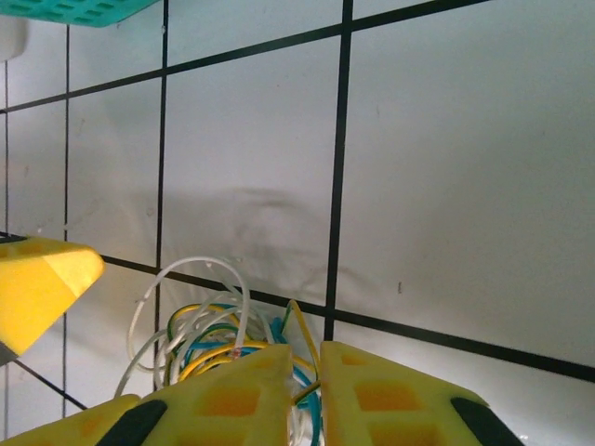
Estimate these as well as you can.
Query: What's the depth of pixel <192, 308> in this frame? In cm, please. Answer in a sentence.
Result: The range from the camera to pixel <192, 308> is 16.8 centimeters.
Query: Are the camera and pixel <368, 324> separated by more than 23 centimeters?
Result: nope
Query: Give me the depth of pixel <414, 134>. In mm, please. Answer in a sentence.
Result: The range from the camera to pixel <414, 134> is 114 millimeters.
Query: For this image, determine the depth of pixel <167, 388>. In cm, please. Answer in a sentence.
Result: In camera coordinates, pixel <167, 388> has a depth of 6.9 centimeters.
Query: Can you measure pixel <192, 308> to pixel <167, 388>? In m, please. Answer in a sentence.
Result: The estimated distance from pixel <167, 388> to pixel <192, 308> is 0.102 meters.
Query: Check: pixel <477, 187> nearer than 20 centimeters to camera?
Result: yep
